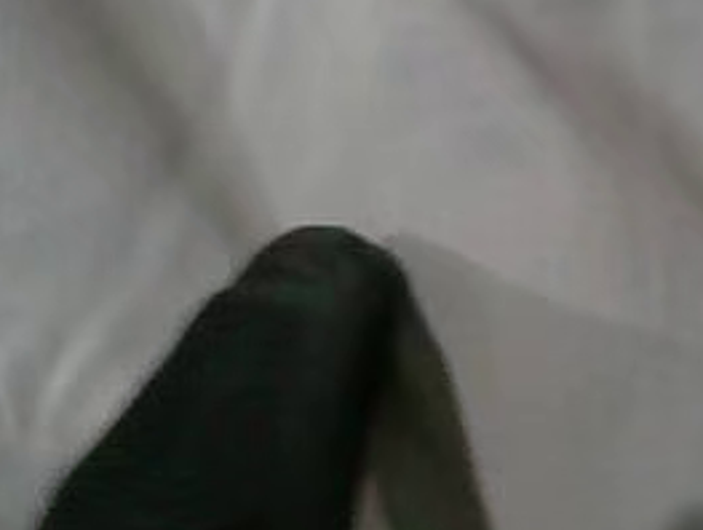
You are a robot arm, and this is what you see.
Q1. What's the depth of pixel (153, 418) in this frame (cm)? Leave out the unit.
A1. 7.3

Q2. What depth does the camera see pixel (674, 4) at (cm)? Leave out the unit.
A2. 10.3

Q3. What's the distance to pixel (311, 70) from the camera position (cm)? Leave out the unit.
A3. 11.3

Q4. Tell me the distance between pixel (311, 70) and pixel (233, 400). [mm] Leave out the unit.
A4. 49

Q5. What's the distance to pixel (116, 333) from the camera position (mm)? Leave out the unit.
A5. 114

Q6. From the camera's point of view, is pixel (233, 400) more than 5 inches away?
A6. nope

